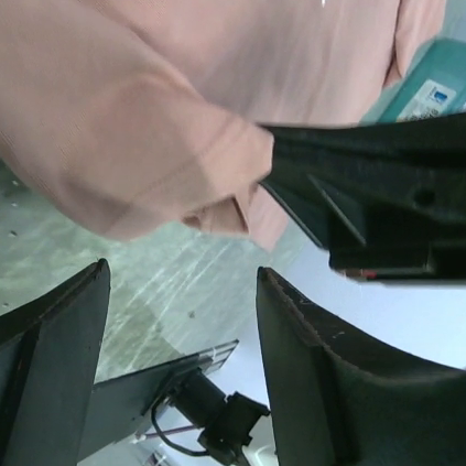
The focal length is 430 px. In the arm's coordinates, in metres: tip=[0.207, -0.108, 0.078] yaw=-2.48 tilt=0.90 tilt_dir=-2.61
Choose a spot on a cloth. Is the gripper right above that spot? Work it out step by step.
Cloth: pixel (116, 75)
Going straight down, the gripper lands at: (119, 226)
Error right in the image ~ 0.021 m
Error up in the image ~ 0.047 m
Image right, in the arm's axes = (cos(yaw), sin(yaw)) = (cos(-2.48), sin(-2.48)) = (-0.789, -0.614)
Image up, in the arm's axes = (-sin(yaw), cos(yaw)) = (0.614, -0.789)
Move = error right * image right + error up * image up = 0.021 * (-0.789, -0.614) + 0.047 * (0.614, -0.789) = (0.012, -0.050) m
Target = tip + move = (0.207, -0.108) + (0.012, -0.050) = (0.219, -0.158) m
Length of the move = sqrt(0.012**2 + (-0.050)**2) = 0.051 m
Lined up (within 0.02 m)? 0.051 >= 0.02, so no
